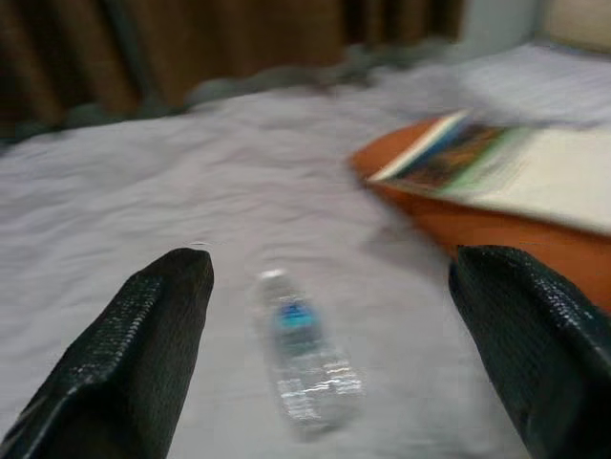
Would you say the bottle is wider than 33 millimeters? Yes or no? Yes
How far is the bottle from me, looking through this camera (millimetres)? 414
